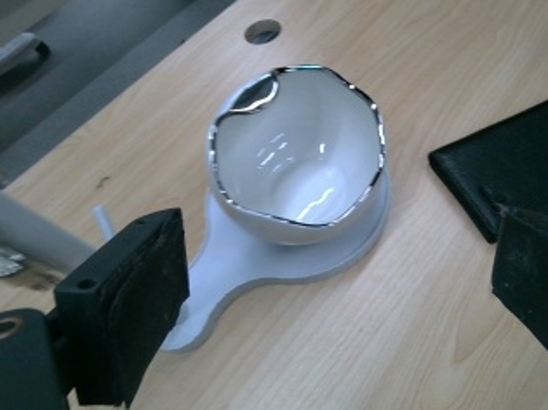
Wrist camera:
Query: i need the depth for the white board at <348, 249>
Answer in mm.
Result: around 301 mm
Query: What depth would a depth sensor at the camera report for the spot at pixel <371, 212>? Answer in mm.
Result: around 311 mm
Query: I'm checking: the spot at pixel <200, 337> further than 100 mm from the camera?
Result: yes
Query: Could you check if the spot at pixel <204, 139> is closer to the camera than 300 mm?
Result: no
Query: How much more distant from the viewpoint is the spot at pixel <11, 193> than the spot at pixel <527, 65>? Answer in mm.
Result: around 72 mm
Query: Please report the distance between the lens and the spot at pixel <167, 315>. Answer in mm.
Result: around 87 mm
